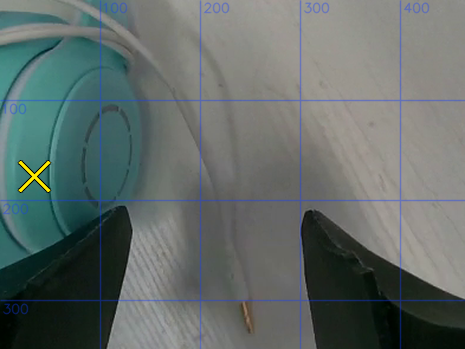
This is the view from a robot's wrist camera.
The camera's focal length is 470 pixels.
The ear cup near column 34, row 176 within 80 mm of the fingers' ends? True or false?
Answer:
true
